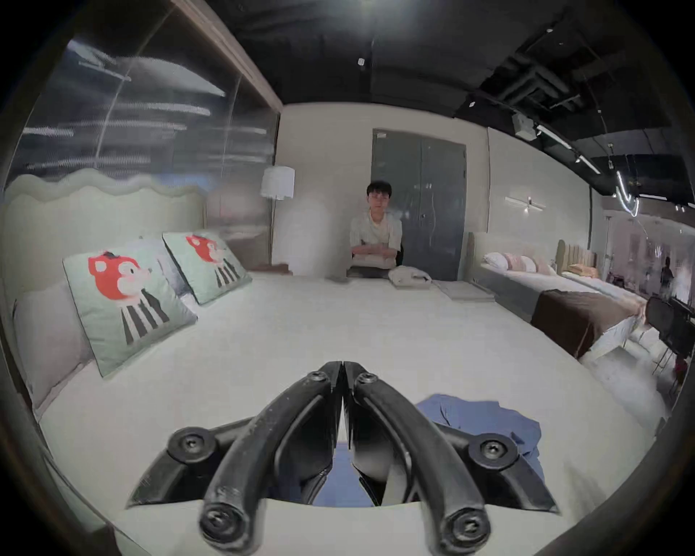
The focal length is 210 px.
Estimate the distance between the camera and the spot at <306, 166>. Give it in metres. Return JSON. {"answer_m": 2.5}
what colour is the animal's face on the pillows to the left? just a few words red and white
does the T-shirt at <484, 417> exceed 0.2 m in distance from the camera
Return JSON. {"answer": true}
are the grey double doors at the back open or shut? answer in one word shut
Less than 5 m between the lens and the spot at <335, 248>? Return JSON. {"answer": true}
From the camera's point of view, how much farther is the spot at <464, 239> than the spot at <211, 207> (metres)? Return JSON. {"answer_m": 1.3}
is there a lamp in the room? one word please yes
